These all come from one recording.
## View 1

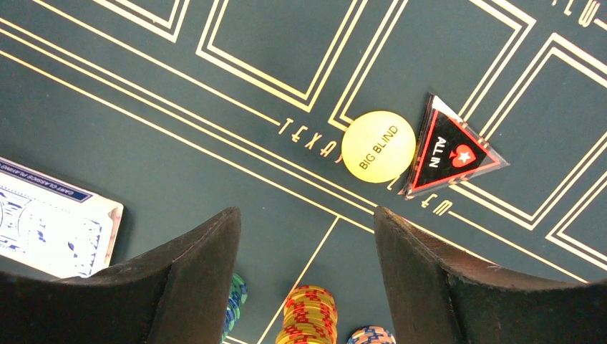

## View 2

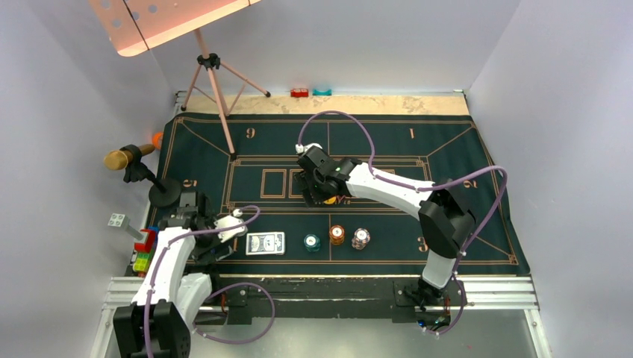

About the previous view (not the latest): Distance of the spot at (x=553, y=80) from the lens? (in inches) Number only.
7.4

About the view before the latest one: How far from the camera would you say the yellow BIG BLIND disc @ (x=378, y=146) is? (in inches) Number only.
8.0

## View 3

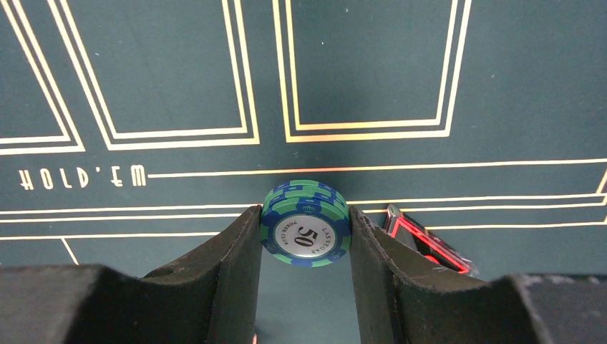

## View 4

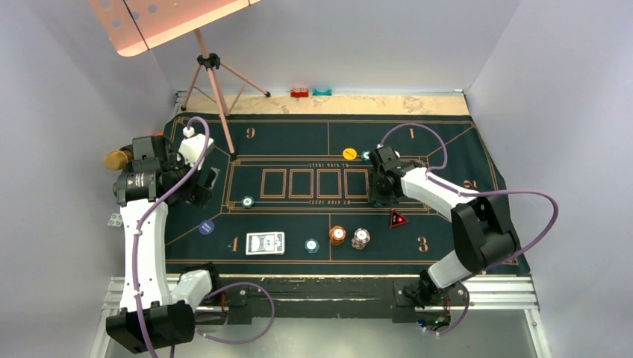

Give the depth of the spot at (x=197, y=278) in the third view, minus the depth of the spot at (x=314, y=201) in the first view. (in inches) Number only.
-6.2

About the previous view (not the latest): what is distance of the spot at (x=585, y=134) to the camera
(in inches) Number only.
5.8

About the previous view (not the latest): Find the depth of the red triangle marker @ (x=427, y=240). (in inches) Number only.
6.8

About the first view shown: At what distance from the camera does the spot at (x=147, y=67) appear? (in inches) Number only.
7.6

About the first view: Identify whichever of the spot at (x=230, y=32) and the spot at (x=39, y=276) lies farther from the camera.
spot at (x=39, y=276)

